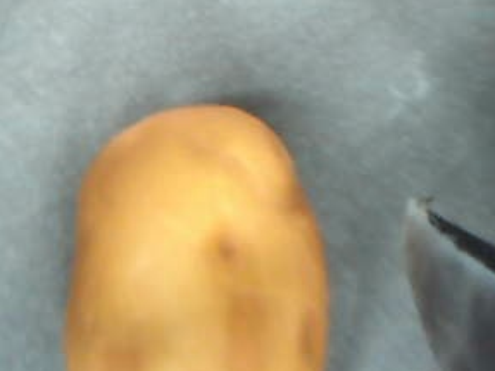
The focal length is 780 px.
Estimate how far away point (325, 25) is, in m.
0.231
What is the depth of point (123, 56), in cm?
22.4
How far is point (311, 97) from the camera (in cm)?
22.8
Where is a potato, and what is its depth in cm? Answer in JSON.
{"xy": [195, 335], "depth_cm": 16.2}
